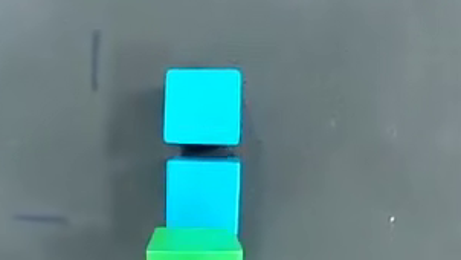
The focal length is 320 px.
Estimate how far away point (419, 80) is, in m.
0.141
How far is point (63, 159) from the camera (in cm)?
16.4
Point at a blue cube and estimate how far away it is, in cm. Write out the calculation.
Pixel: (203, 97)
Opposite edges: (165, 105), (240, 108)
Apparent span = sqrt((240 - 165)**2 + (108 - 105)**2) = 75 px
True span ~ 3.0 cm
Depth = focal length * true span / apparent span = 320 * 3.0 / 75 = 12.8 cm
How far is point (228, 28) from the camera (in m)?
0.152
